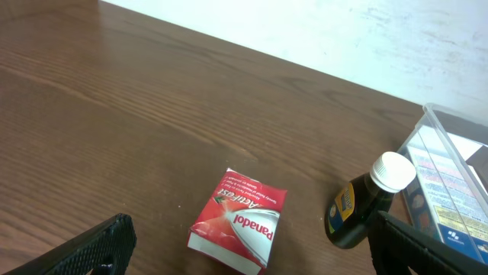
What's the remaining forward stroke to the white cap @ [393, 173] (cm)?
9.9 centimeters along the approach axis.
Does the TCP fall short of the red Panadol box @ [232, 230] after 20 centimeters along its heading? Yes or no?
No
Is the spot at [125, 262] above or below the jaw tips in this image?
In the image, the spot at [125, 262] is below the jaw tips.
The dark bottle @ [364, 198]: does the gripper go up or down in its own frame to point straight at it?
Go down.
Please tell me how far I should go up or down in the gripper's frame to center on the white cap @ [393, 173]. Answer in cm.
It's 4.3 centimeters down in the gripper's frame.
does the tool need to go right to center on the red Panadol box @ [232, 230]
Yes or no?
No
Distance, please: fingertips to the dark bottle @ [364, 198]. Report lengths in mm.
My estimate: 169 millimeters.
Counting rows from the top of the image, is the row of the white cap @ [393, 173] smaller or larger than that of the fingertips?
The row number is smaller for the white cap @ [393, 173].
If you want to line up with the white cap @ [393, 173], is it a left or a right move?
My answer: right.
